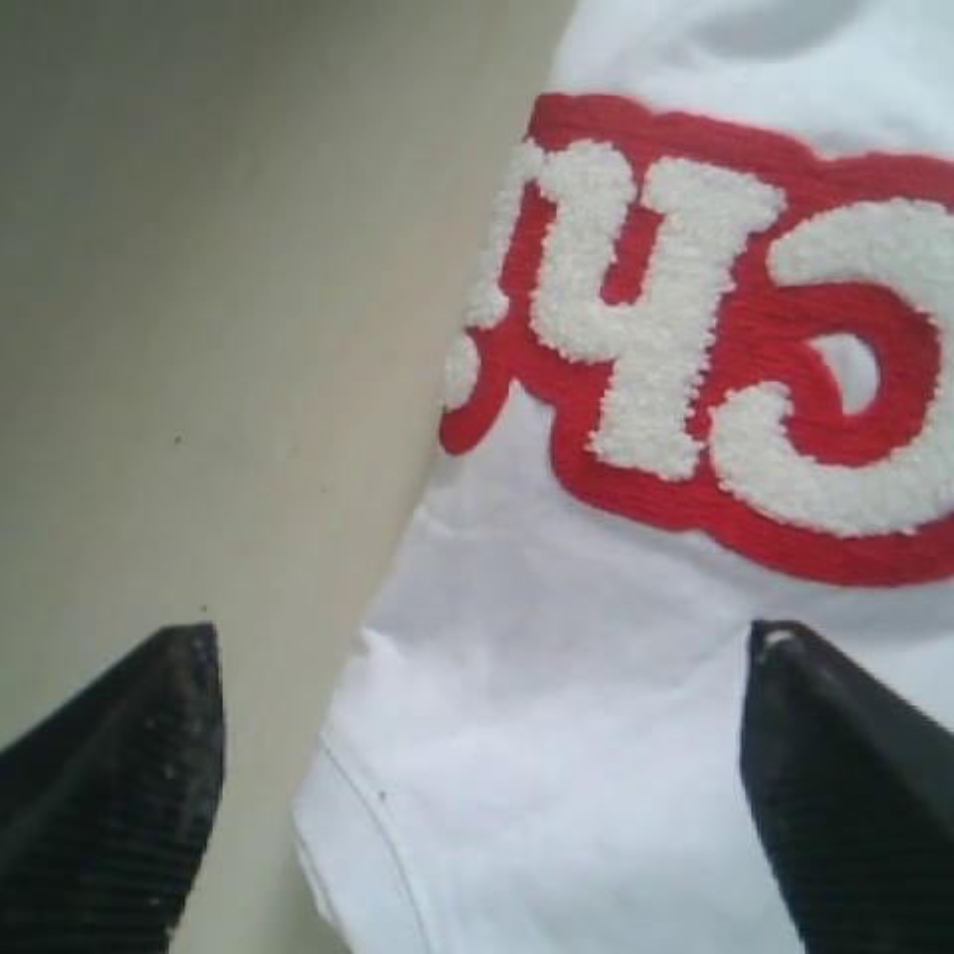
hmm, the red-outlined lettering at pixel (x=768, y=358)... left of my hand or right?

Right

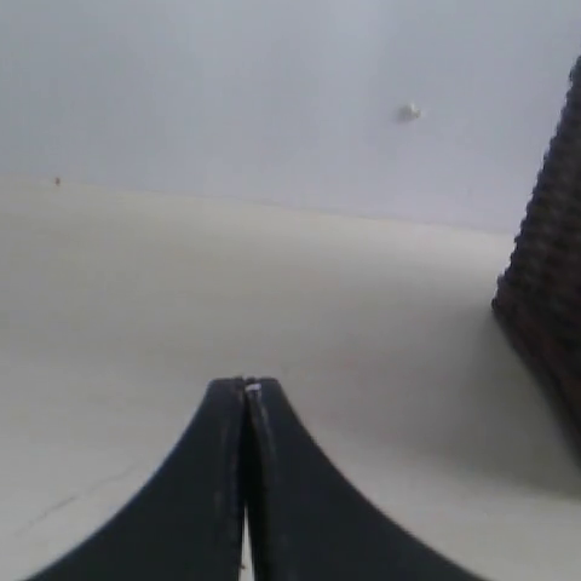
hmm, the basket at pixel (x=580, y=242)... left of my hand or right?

Right

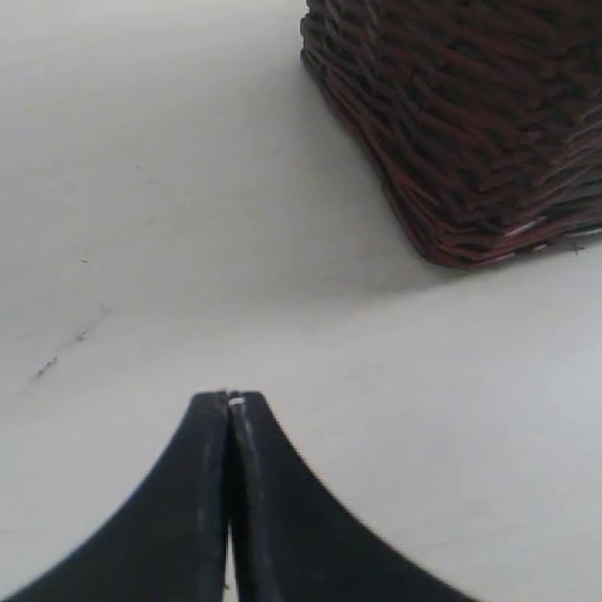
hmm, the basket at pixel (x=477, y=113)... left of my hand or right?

Right

